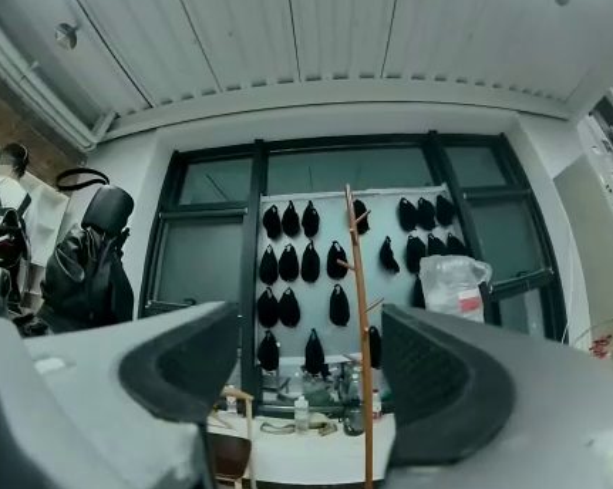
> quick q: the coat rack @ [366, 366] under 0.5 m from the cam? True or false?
False
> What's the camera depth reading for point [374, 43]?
Roughly 1.14 m
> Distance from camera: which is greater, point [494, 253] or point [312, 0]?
Point [494, 253]
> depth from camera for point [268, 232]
Roughly 1.63 m
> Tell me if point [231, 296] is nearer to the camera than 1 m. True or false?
False
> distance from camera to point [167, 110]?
Roughly 1.58 m
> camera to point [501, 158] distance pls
Roughly 1.74 m
